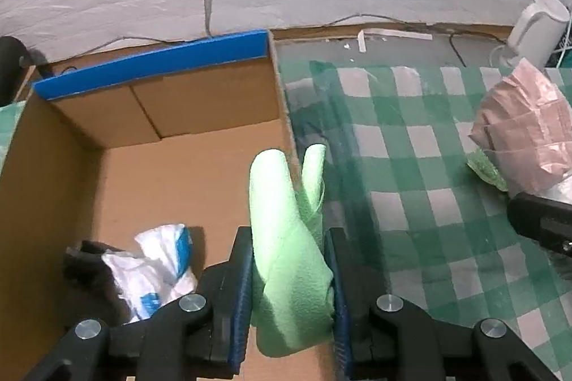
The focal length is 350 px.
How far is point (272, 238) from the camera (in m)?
0.100
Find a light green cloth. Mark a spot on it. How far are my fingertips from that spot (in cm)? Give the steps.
Where the fingertips would meet: pixel (286, 237), depth ≈ 13.1 cm
Light green cloth: pixel (294, 295), depth ≈ 8.9 cm
Forward = object depth - fingertip depth = 8.9 - 13.1 = -4.2 cm
Right of the fingertips ≈ 0.2 cm
Down from the fingertips ≈ 0.6 cm
Straight-line distance = √(forward² + right² + down²) = √((-4.2)² + 0.2² + 0.6²) = 4.2 cm
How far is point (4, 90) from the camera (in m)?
0.706
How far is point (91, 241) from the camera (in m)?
0.281
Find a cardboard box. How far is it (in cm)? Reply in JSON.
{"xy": [121, 147], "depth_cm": 33.5}
